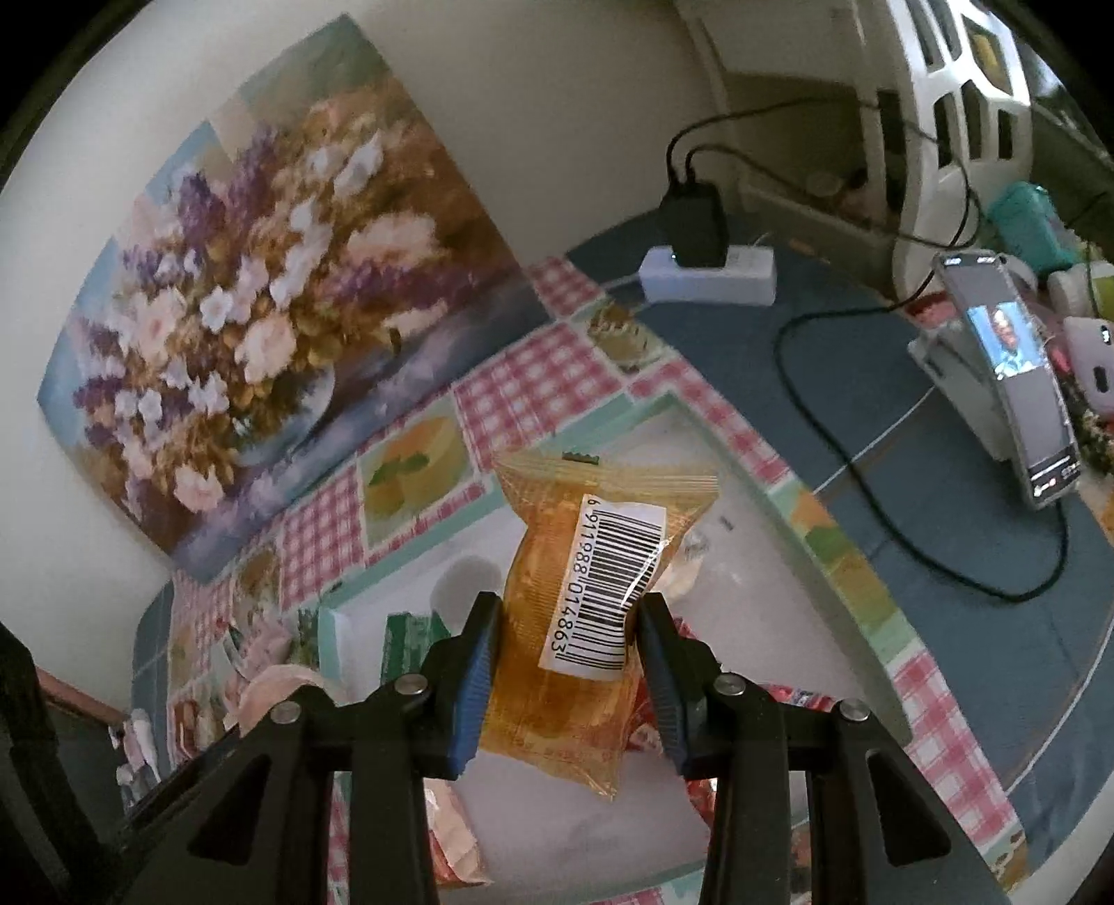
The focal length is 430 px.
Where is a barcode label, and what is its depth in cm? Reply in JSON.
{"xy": [620, 539], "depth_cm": 11.3}
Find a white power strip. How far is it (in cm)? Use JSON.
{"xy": [748, 278], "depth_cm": 28.2}
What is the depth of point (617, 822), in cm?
16.2
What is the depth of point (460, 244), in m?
0.322
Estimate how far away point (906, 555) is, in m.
0.170
